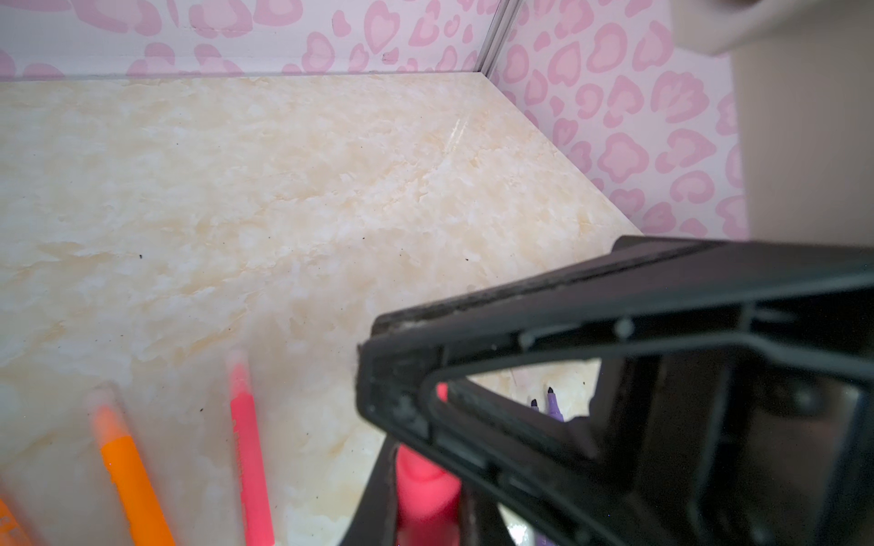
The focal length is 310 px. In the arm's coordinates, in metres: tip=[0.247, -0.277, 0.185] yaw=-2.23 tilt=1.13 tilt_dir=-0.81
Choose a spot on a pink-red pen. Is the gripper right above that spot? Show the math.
Pink-red pen: at (426, 477)
Where the gripper would land: (348, 490)
Offset right in the image ≈ -0.008 m (measured in the arm's xy plane; from this camera angle, the point appears right of the landing spot)
Offset up in the image ≈ -0.009 m (measured in the arm's xy plane; from this camera angle, the point appears above the landing spot)
Image right, in the arm's axes = (cos(yaw), sin(yaw)) = (cos(-2.23), sin(-2.23)) = (-0.612, -0.790)
Image up, in the arm's axes = (-sin(yaw), cos(yaw)) = (0.790, -0.612)
Move = offset right × image right + offset up × image up = -0.008 × (-0.612, -0.790) + (-0.009) × (0.790, -0.612) = (-0.002, 0.012) m
New position = tip + move = (0.247, -0.277) + (-0.002, 0.012) = (0.245, -0.265) m
Length of the move = √((-0.002)² + 0.012²) = 0.012 m
Lined up (within 0.02 m)? 0.012 < 0.02, so yes
